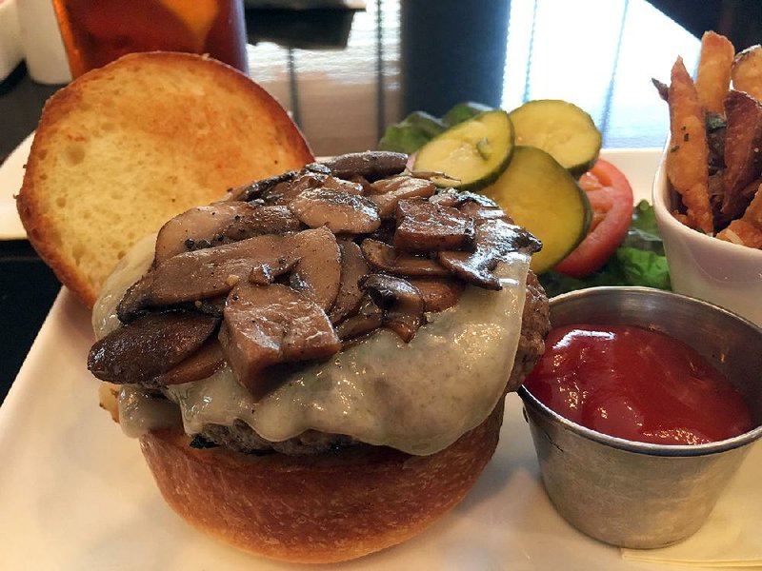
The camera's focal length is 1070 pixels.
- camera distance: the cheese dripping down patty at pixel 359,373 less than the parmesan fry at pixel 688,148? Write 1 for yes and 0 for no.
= 1
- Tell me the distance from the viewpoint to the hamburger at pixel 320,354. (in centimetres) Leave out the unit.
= 24
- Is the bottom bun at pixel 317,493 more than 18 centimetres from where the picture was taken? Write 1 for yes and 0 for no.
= 1
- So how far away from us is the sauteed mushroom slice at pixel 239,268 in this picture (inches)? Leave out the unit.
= 10
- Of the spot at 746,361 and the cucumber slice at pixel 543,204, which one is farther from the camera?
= cucumber slice at pixel 543,204
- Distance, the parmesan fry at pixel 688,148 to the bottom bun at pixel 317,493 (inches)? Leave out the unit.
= 6
